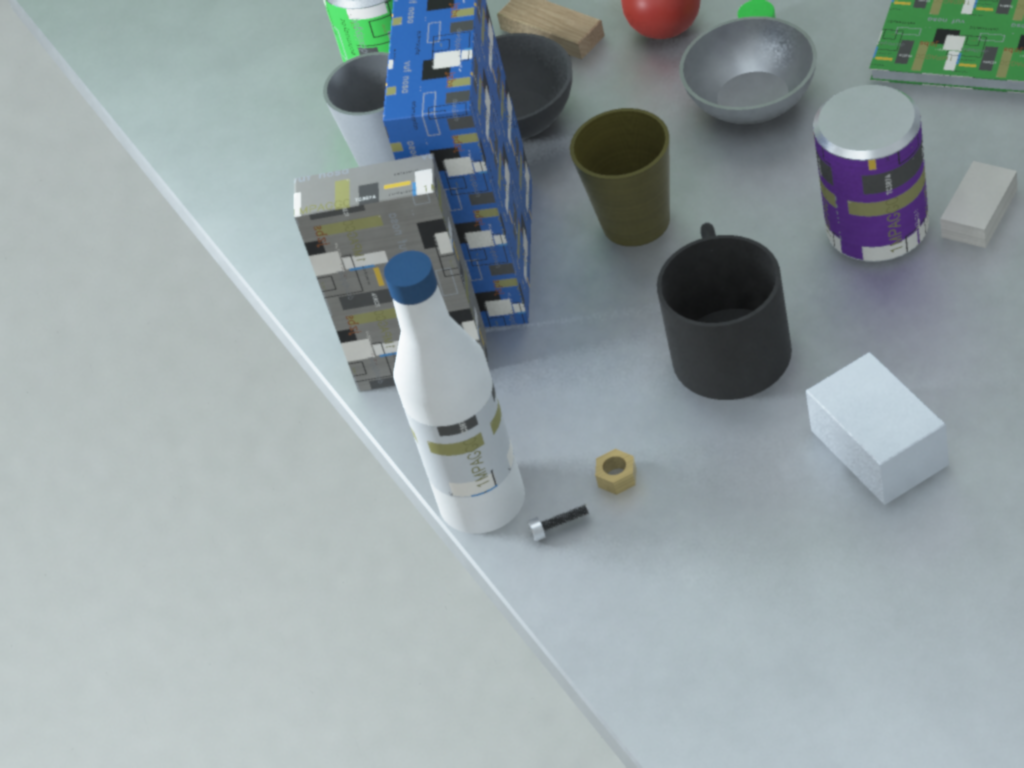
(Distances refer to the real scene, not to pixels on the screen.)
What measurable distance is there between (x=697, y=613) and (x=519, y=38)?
552mm

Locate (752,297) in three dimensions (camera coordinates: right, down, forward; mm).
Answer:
(170, -61, 1649)

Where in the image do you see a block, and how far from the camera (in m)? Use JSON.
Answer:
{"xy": [979, 204], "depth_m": 1.665}

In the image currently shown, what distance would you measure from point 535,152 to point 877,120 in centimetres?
31.1

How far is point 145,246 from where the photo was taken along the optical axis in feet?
9.870

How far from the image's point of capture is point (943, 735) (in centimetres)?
141.3

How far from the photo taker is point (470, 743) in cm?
242.1

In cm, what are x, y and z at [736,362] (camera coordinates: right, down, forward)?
(15.2, -1.5, 158.6)

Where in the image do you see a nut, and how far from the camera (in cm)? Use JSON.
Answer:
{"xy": [611, 464], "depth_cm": 159.1}

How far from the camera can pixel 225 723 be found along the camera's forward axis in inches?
98.29

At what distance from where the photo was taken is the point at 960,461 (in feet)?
5.066

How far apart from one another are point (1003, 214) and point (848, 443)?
0.837ft

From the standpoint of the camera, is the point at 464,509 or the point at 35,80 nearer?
the point at 464,509

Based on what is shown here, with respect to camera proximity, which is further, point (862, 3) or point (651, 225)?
point (862, 3)

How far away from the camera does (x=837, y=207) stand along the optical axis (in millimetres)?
1644

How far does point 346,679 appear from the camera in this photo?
8.215 feet

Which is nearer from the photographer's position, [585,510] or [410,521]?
[585,510]

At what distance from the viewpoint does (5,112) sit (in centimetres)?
324.0

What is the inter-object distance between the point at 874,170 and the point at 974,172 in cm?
12.1
